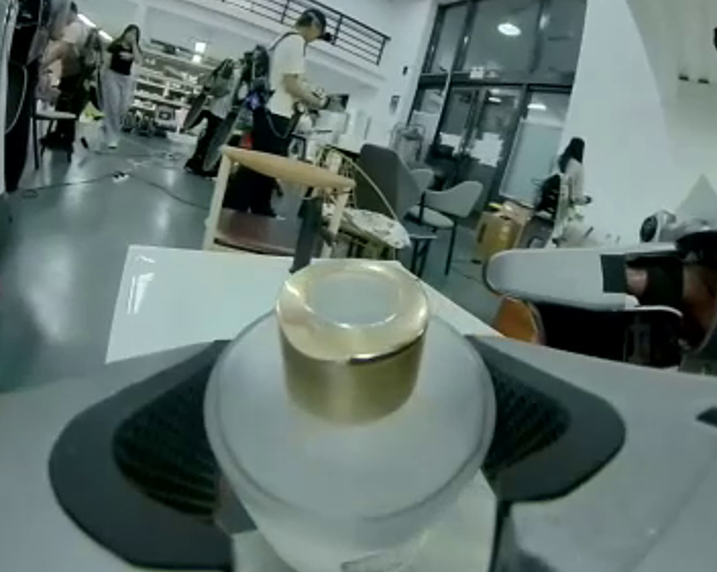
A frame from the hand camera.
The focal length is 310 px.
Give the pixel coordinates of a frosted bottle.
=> [351, 430]
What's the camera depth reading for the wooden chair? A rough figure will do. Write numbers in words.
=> seventy centimetres
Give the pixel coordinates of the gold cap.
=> [353, 334]
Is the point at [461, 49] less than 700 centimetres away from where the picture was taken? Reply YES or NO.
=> YES
